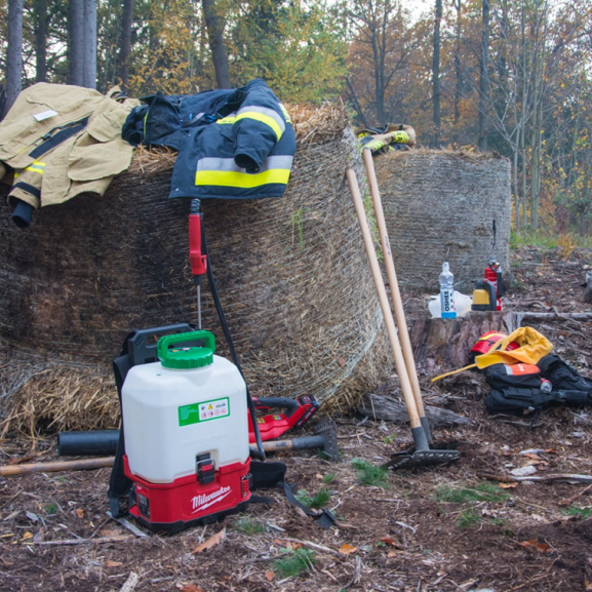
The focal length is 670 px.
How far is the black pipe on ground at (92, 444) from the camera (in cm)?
353.9
